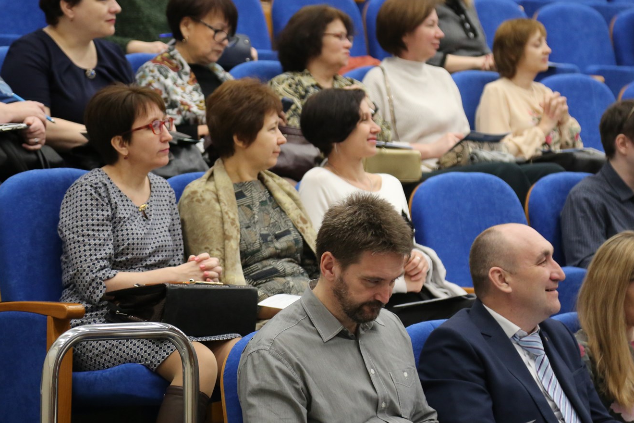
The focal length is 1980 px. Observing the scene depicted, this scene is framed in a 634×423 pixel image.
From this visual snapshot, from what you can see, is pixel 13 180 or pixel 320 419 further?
pixel 13 180

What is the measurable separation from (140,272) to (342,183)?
4.19 feet

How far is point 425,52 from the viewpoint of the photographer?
8050 mm

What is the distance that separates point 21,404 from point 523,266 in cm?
120

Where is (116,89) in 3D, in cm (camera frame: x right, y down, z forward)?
(-54, -33, 531)

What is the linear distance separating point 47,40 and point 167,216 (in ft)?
4.14

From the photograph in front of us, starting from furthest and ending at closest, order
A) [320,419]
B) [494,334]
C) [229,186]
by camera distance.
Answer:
[229,186]
[494,334]
[320,419]

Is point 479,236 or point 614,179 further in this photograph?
point 614,179

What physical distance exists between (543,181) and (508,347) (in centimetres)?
259

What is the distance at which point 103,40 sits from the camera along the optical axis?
675 cm

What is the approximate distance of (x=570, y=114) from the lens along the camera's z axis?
906 cm

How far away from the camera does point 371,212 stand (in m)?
3.95

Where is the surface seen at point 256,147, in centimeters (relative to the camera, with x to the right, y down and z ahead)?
(-17, -18, 562)

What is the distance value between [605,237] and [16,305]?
2757 mm

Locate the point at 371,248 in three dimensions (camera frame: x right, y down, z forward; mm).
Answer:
(107, 73, 3882)

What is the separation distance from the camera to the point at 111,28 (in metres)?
6.36

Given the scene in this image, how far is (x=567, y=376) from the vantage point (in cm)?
452

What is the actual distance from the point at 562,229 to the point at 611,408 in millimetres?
2011

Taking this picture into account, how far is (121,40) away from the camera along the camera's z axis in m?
7.98

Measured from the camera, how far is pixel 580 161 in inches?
311

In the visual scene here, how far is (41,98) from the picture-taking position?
6121 mm

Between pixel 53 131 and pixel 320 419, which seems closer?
pixel 320 419

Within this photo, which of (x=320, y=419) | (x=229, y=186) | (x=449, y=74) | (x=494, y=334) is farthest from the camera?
(x=449, y=74)
